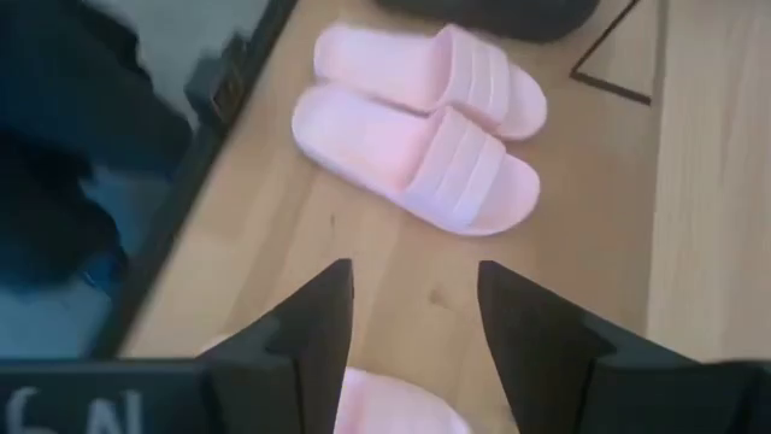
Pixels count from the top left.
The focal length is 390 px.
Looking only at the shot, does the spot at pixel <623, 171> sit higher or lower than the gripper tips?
In the shot, the spot at pixel <623, 171> appears higher than the gripper tips.
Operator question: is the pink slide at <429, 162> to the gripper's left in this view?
No
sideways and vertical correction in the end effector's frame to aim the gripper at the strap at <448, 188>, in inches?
Move 1.8 in right and 1.7 in down.
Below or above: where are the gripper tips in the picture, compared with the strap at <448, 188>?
In the picture, the gripper tips are below the strap at <448, 188>.
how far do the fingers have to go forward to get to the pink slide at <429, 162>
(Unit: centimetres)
I'd say 24.6 cm.
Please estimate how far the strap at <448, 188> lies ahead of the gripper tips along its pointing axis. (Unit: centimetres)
Approx. 24.2 cm.
